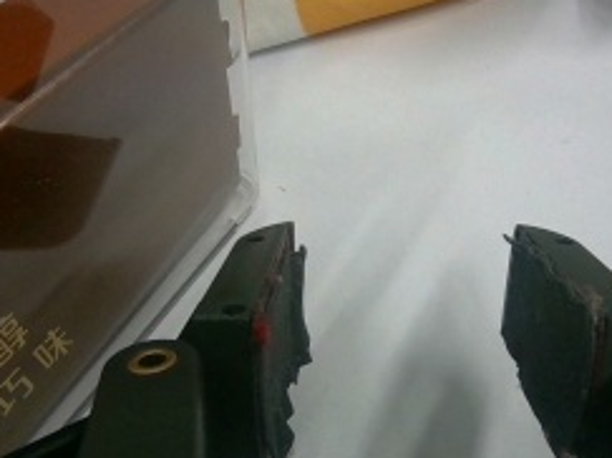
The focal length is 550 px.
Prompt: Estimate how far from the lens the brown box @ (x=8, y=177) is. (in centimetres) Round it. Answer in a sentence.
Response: The estimated depth of the brown box @ (x=8, y=177) from the camera is 8 cm.

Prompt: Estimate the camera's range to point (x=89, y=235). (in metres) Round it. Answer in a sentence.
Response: The z-distance from the camera to point (x=89, y=235) is 0.09 m.

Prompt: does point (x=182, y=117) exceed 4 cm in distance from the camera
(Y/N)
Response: Y

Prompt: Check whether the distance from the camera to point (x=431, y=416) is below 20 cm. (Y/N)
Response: Y

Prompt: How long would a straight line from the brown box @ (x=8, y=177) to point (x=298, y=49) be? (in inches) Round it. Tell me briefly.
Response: Straight-line distance, the brown box @ (x=8, y=177) to point (x=298, y=49): 5 in.

